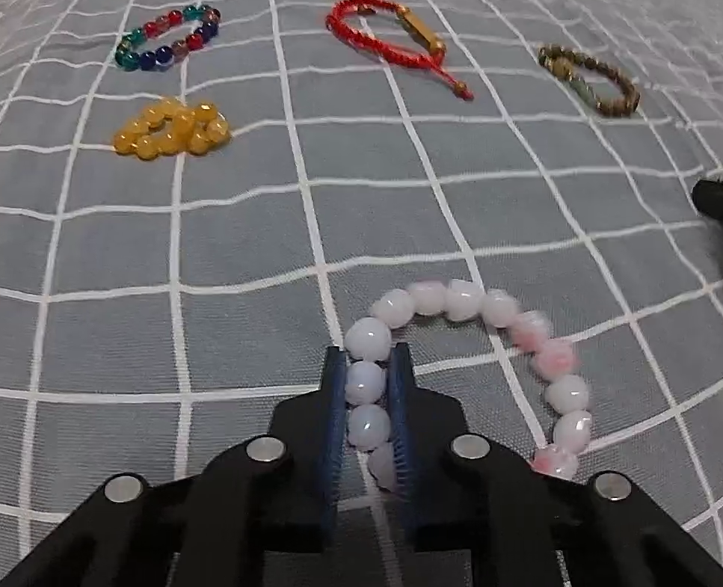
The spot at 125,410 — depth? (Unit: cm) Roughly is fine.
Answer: 11 cm
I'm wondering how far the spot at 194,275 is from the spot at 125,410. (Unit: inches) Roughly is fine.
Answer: 2 in
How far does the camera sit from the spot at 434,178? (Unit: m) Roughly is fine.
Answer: 0.17 m
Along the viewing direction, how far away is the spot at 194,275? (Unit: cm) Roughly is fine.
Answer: 14 cm
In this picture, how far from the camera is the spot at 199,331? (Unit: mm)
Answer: 131 mm
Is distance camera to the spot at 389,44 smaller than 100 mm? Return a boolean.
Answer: False
